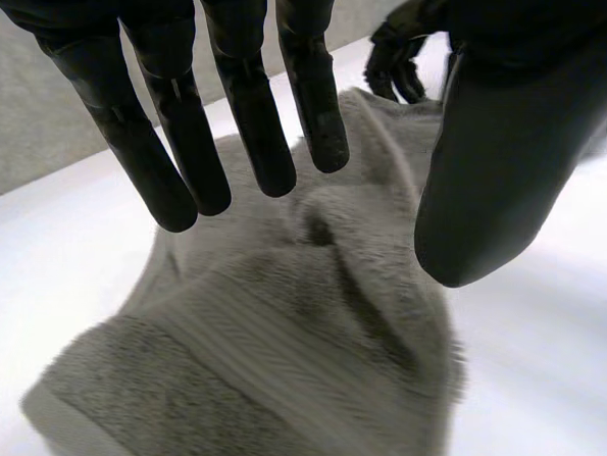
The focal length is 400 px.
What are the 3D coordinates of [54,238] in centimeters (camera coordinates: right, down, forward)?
(-27.5, 1.1, 43.4)

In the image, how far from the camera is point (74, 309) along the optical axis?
0.314 metres

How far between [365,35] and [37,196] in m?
0.815

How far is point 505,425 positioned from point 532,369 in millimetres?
42

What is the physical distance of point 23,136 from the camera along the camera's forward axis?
632mm

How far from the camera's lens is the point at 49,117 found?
25.43 inches

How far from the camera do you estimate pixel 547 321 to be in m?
0.258

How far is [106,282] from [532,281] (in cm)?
33.8

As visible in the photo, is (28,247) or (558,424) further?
(28,247)

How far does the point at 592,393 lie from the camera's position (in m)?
0.218

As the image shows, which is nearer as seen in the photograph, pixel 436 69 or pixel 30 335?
pixel 30 335

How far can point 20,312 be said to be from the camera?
32.2 cm

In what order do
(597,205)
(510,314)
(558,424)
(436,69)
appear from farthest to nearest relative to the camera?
(436,69), (597,205), (510,314), (558,424)

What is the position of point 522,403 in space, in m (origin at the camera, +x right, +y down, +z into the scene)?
(0.120, 0.097, 0.218)

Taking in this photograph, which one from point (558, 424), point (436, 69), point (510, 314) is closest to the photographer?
point (558, 424)

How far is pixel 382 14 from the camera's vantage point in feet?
3.324

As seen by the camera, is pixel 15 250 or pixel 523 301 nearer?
pixel 523 301

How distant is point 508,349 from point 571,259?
105 millimetres

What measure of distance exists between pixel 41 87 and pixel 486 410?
735 mm

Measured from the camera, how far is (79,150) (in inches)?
27.01

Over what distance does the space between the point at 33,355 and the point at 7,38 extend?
543 millimetres

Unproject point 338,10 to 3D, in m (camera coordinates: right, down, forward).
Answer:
(0.079, -0.501, 0.931)

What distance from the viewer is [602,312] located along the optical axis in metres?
0.258
